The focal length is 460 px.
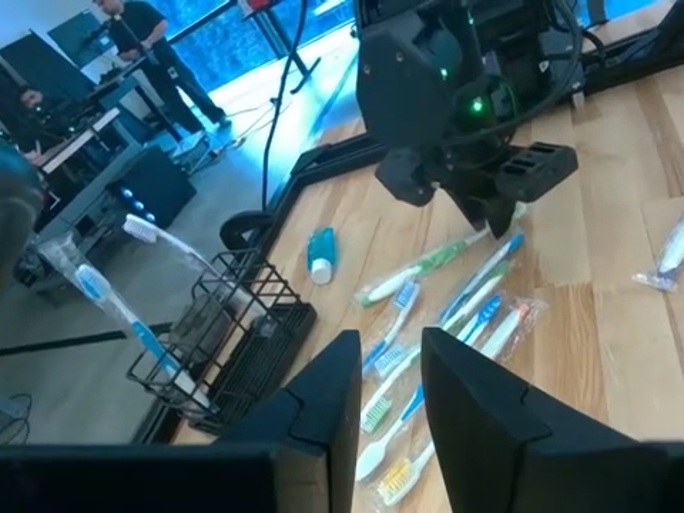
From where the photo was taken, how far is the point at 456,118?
0.332 meters

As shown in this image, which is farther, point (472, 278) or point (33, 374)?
point (33, 374)

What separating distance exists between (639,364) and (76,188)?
12.352 ft

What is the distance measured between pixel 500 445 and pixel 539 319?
0.319 m

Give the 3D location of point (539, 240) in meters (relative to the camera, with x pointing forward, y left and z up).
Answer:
(0.412, -0.178, 0.015)

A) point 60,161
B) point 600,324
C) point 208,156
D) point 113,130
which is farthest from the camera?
point 208,156

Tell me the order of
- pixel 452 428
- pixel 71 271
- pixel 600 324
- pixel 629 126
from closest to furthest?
pixel 452 428
pixel 600 324
pixel 71 271
pixel 629 126

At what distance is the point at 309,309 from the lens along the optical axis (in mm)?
485

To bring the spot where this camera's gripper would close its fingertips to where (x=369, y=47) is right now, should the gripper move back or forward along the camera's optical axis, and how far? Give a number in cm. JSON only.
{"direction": "forward", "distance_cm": 17.5}

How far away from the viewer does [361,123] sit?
826mm

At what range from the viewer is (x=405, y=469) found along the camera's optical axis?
31.9cm

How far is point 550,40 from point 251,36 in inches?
192.25

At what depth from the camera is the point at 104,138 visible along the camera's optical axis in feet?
11.720

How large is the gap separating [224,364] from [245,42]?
505.7 centimetres

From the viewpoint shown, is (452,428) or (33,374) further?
(33,374)

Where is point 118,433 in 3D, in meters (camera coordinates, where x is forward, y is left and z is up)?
(1.993, 0.963, -0.767)

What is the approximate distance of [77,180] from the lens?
3.416 meters

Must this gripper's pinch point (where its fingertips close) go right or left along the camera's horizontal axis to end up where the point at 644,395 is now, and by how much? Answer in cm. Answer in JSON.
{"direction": "right", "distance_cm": 17.3}

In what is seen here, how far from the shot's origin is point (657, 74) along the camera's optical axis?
0.495 m

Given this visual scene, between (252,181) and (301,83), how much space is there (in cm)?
151.2

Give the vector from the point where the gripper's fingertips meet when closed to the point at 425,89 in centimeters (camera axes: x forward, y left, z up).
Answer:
(17.6, -3.9, 12.4)

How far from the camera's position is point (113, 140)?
142.01 inches

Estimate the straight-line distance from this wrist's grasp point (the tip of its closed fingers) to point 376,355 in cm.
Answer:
30.7

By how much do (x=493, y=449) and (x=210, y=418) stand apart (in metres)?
0.419

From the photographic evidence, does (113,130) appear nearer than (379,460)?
No

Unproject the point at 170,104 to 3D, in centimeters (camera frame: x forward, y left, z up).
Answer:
(428.5, 158.2, 140.0)

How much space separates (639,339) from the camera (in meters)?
0.301
